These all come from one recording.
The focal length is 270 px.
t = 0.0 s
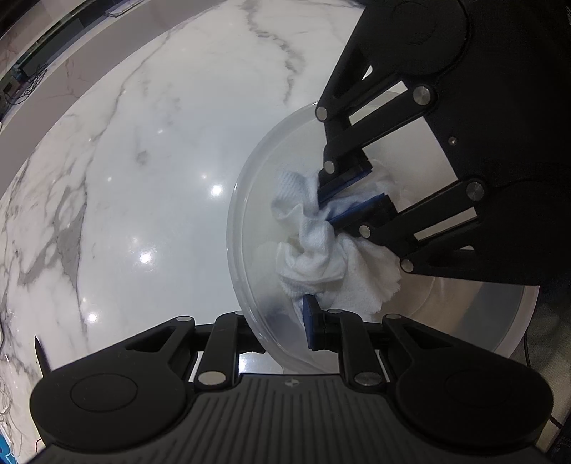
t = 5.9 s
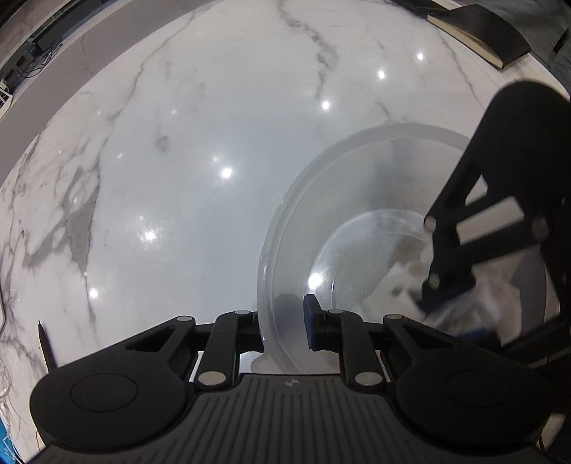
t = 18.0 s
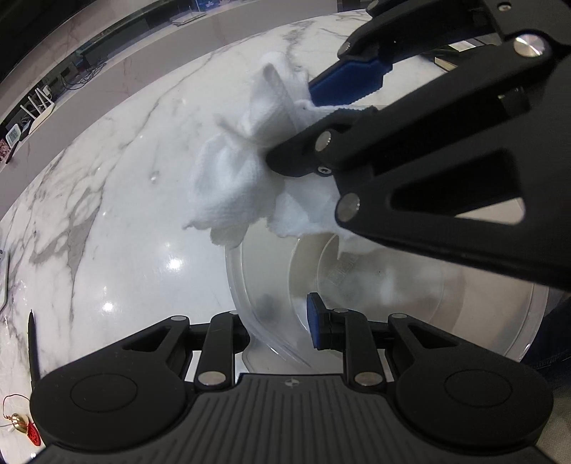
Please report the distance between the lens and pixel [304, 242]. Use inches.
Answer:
6.7 in.
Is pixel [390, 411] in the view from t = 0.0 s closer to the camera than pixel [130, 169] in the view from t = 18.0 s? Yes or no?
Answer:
Yes.
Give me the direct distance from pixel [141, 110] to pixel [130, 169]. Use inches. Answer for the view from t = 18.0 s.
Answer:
4.9 in.
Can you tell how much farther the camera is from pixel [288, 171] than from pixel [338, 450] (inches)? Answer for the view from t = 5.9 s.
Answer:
6.0 in.
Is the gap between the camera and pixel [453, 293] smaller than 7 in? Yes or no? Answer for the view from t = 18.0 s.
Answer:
Yes.
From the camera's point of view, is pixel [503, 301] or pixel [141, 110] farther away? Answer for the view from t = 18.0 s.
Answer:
Pixel [141, 110].
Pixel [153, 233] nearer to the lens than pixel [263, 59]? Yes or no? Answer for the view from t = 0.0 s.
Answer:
Yes.
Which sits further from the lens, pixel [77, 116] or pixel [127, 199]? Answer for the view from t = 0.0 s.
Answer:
Pixel [77, 116].
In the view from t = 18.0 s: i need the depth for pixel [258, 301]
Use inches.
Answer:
5.9 in.
